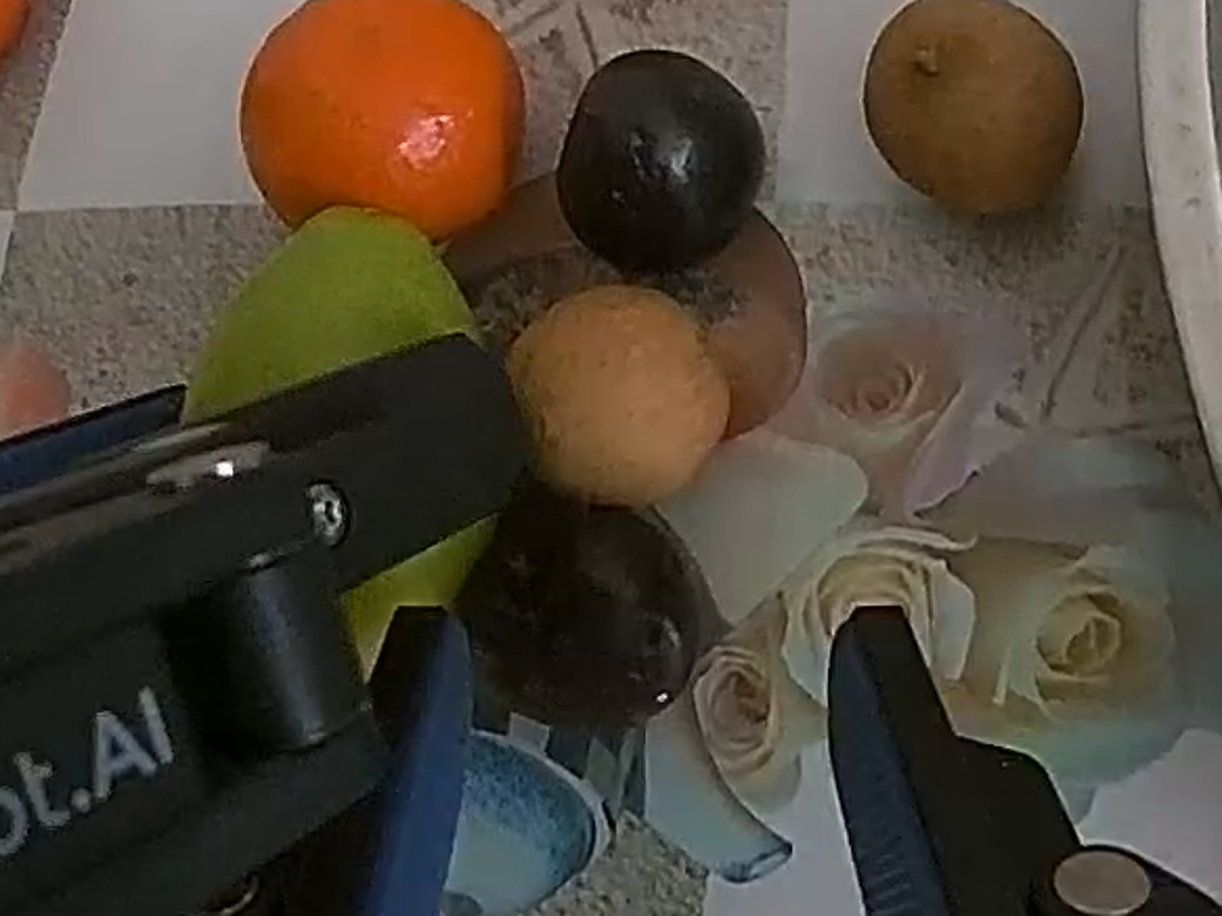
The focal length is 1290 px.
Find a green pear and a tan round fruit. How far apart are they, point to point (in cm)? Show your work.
Green pear: at (355, 279), depth: about 13.8 cm
Tan round fruit: at (623, 393), depth: about 14.0 cm
Offset in the image plane: about 3.2 cm
Depth offset = 14.0 - 13.8 = 0.2 cm
Distance = sqrt(offset in the image plane^2 + depth offset^2) = sqrt(3.2^2 + 0.2^2) = 3.2 cm
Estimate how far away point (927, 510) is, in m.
0.147
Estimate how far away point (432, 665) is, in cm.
10.7
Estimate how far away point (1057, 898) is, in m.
0.075
